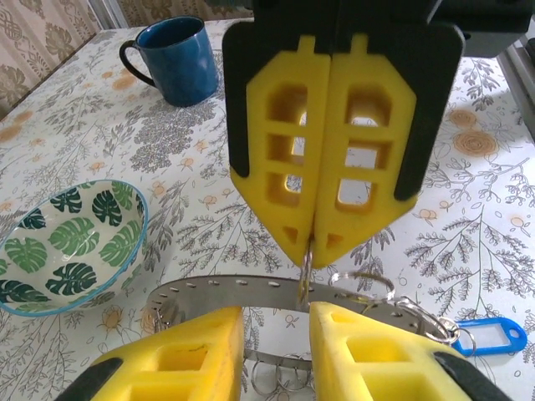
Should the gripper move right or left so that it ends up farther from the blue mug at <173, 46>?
right
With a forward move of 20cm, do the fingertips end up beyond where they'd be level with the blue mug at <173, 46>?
no
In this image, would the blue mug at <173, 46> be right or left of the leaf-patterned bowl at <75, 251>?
right
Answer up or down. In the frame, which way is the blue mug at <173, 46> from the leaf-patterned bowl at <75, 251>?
up
